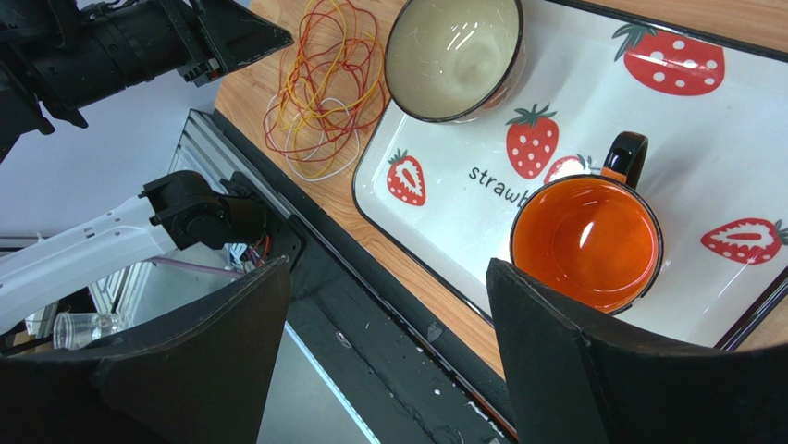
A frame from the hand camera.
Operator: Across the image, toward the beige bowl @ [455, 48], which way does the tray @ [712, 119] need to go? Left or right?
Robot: Left.
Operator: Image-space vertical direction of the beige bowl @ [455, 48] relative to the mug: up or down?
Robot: Up.
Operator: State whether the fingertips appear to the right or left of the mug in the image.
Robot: Left.
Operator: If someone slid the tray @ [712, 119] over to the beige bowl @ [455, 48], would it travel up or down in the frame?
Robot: Up.
